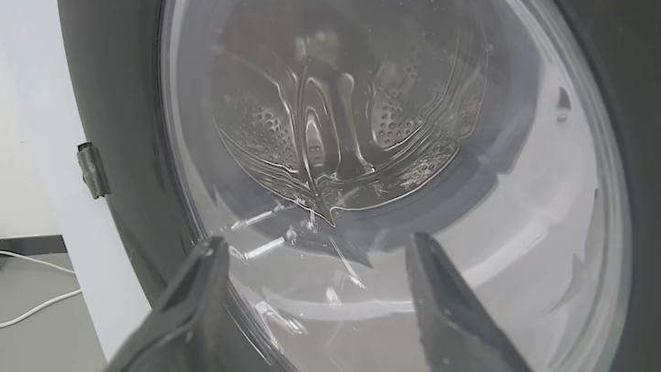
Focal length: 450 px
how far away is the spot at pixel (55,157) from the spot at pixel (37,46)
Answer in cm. Roughly 9.7cm
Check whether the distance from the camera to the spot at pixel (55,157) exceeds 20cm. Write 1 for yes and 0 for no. 1
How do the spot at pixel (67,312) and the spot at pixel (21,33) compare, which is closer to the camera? The spot at pixel (21,33)
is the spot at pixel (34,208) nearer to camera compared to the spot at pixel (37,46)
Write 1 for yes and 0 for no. 0
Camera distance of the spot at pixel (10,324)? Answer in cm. Roughly 87.9cm
